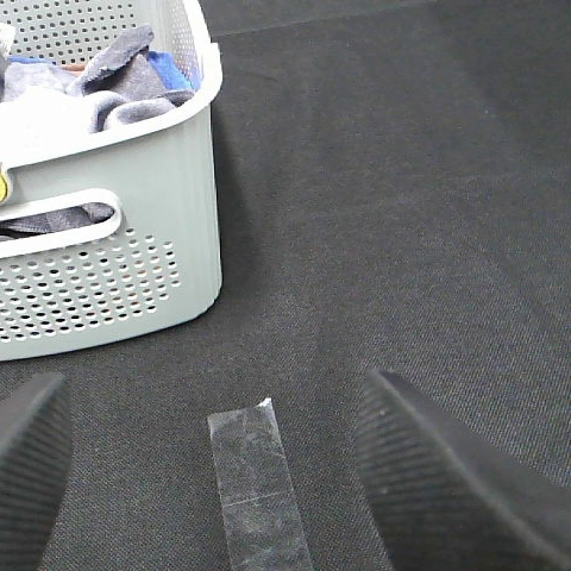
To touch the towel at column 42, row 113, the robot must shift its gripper 12 cm left, 2 cm up and 34 cm forward.
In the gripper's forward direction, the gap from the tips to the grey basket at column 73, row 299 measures 24 cm.
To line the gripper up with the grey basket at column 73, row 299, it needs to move 9 cm left.
